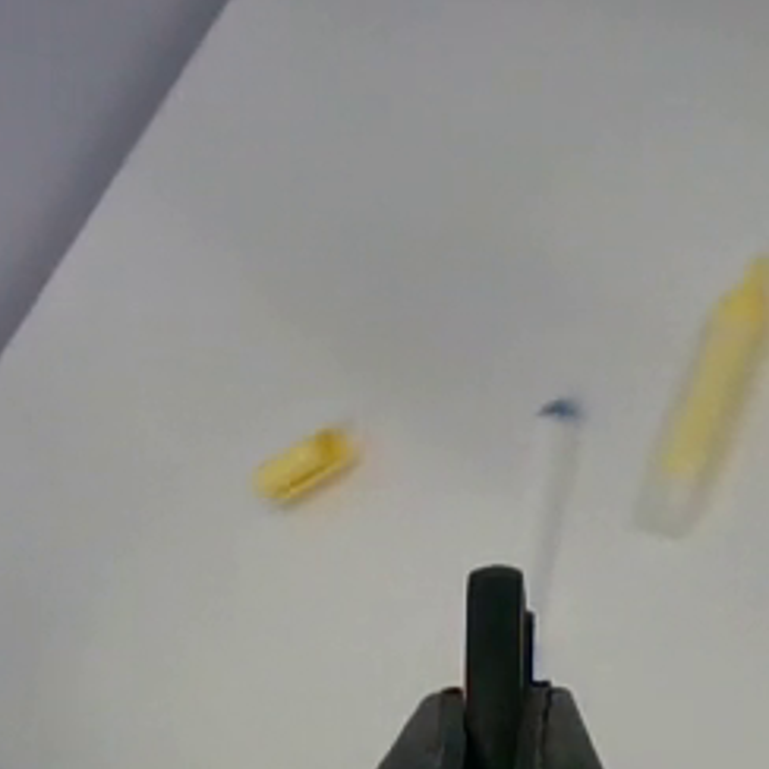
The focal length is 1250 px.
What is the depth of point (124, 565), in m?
0.598
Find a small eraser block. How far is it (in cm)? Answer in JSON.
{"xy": [313, 461], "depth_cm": 52.3}
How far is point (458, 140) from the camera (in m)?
0.557
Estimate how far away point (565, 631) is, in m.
0.445
